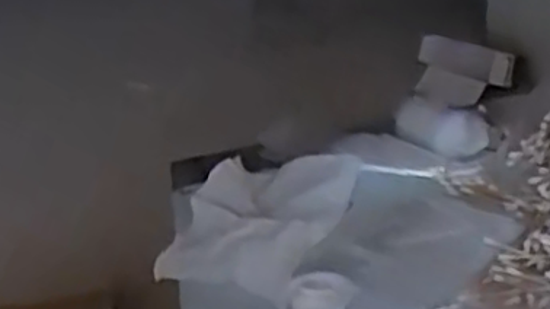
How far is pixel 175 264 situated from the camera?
0.71m

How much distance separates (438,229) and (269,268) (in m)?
0.14

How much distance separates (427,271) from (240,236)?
0.16 m

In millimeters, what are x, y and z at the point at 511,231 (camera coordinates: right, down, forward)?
(184, 59, 658)

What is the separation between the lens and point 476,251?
0.65 metres

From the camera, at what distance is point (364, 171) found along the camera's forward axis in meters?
0.78

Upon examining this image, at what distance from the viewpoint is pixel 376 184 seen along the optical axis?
0.78m

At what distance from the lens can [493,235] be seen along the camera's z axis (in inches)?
25.88

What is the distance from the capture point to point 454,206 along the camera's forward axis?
70.8cm

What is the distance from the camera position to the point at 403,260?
65.7cm

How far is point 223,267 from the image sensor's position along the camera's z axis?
67.6 centimetres

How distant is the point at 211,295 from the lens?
652 mm

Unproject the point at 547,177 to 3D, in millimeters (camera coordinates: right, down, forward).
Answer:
(222, 18, 689)

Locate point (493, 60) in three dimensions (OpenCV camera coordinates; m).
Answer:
(0.498, -0.212, 1.956)
